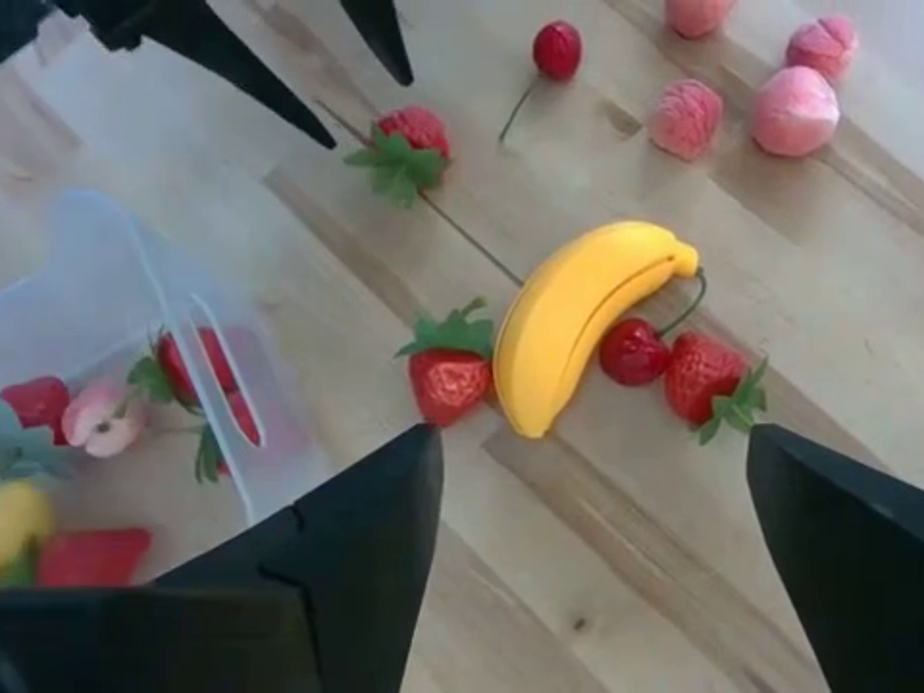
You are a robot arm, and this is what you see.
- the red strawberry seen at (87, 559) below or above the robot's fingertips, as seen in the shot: below
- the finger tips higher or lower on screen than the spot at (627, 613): higher
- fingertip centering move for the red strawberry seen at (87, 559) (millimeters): left 191, down 105
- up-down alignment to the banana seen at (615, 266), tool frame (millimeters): up 2
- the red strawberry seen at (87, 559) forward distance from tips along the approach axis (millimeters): 98
